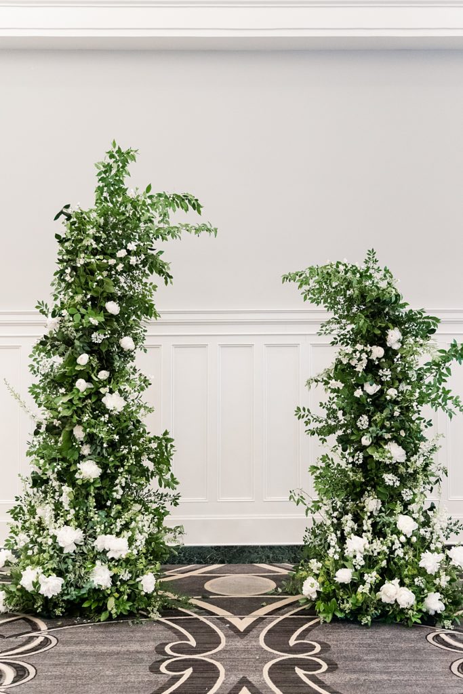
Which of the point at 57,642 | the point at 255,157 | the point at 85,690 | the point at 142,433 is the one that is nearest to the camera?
the point at 85,690

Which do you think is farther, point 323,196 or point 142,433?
point 323,196

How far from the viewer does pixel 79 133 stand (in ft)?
9.47

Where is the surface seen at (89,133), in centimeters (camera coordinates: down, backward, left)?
(-109, -289, 72)

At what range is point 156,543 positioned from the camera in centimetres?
237

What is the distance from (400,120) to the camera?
287 centimetres

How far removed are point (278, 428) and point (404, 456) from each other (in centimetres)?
101

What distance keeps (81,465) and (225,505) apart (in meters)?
1.14

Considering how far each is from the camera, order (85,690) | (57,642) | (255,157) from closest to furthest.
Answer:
(85,690) → (57,642) → (255,157)

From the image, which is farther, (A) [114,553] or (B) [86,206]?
(B) [86,206]

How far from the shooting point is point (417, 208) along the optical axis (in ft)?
9.85

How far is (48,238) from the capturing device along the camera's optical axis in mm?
3043

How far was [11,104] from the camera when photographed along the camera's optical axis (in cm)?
283

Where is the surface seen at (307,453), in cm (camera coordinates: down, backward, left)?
(58, -311, -41)

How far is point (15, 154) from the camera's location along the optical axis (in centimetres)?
291

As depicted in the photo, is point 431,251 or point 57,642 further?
point 431,251

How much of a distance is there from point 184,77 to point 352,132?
88 cm

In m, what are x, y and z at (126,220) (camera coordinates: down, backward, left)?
(-0.50, -2.26, 0.42)

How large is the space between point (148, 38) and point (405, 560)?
2549mm

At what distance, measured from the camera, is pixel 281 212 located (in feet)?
9.91

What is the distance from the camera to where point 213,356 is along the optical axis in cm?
313

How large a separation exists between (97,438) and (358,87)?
210cm

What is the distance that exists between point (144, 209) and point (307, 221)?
1098 mm
